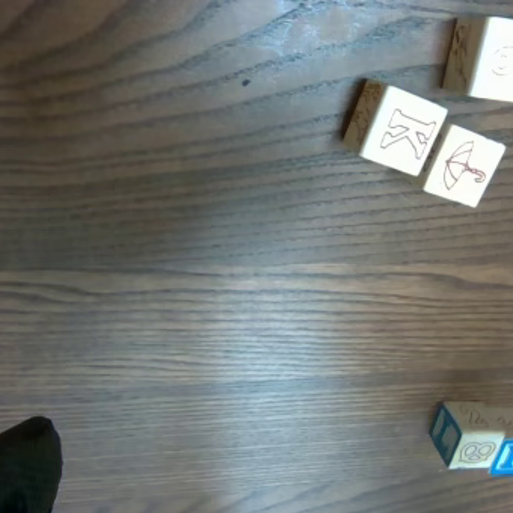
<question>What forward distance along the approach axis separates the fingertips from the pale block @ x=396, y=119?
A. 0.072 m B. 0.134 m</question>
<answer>B.</answer>
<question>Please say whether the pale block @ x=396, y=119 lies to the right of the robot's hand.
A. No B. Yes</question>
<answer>B.</answer>
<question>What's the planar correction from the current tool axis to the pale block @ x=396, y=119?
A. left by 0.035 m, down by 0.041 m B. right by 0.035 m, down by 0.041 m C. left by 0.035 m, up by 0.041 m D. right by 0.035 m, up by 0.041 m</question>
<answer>D.</answer>
